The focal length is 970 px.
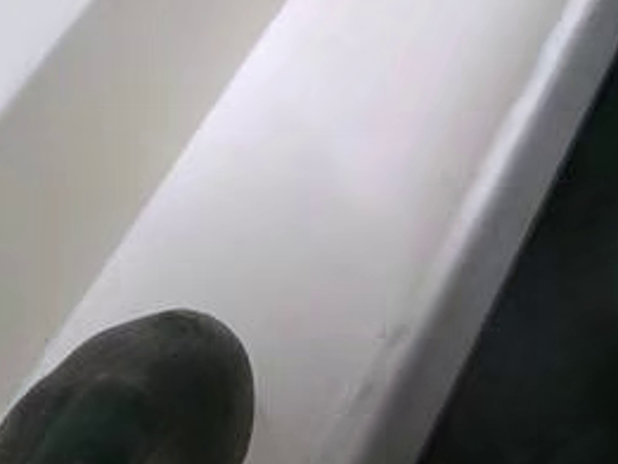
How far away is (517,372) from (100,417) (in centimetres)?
5.4

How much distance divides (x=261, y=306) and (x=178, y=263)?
0.025 metres

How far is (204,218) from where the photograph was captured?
15.4 cm

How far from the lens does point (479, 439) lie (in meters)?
0.106

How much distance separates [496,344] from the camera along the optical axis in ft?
0.367

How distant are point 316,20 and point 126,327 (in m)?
0.094

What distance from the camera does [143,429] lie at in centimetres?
7.5

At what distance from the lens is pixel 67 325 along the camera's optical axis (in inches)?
5.81

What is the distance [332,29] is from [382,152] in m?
0.037

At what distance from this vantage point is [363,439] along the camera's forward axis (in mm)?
99

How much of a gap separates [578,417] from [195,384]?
1.79 inches

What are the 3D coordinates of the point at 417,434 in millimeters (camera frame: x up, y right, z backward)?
(-22, 12, -105)

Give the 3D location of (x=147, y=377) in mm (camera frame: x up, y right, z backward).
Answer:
(-12, -13, -81)

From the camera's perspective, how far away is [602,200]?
0.120 metres

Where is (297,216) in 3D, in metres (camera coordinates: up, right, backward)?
(0.002, -0.002, -0.142)

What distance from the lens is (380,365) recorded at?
10.4cm

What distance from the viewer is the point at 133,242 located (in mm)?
156

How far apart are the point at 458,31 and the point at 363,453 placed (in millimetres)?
75
